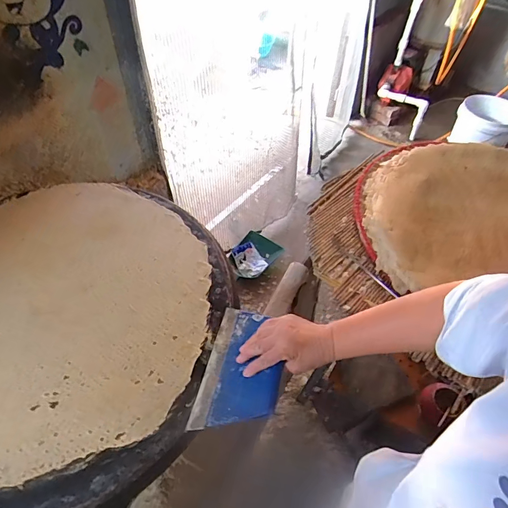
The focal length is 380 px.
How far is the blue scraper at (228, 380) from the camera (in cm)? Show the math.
Endpoints: (240, 310), (200, 430)
True span: about 18.5 cm
Span in pixels = sqrt((240 - 200)^2 + (430 - 310)^2) = 126 px
Distance = focal length * true span / span in pixels = 380 * 18.5 / 126 = 55.8 cm
